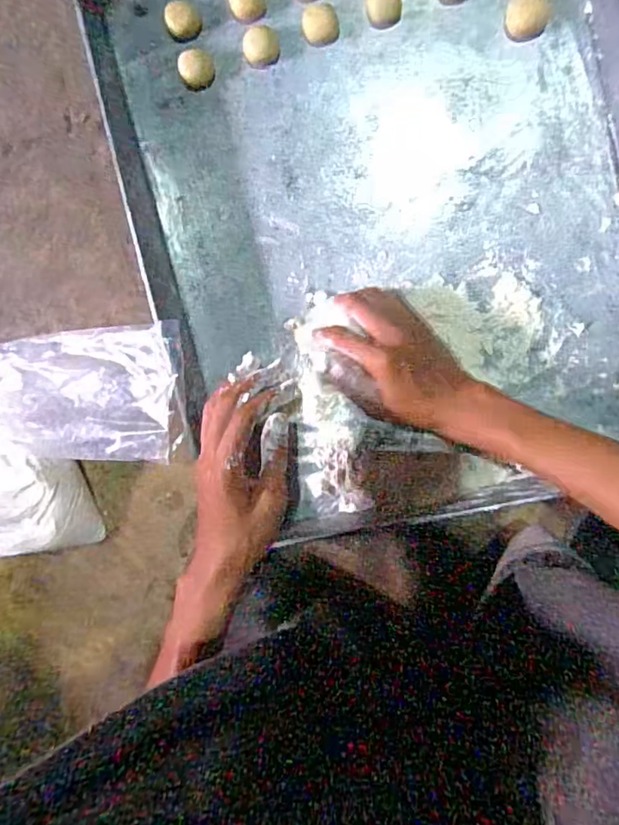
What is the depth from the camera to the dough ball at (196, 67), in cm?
45.0
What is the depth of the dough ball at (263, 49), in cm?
45.8
